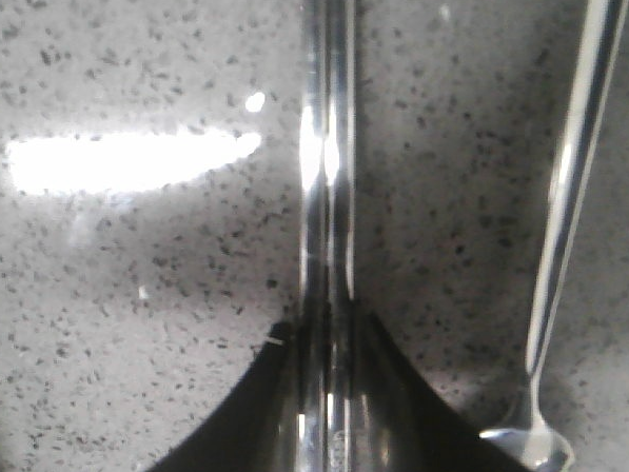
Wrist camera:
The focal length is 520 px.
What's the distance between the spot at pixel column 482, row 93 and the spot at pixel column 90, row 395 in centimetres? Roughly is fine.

12 centimeters

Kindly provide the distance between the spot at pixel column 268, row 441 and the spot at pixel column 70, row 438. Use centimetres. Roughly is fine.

9 centimeters

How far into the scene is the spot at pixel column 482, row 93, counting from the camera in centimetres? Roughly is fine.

10 centimeters

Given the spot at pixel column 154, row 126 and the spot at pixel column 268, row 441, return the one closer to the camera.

the spot at pixel column 268, row 441

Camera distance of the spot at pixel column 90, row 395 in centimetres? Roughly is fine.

13 centimeters

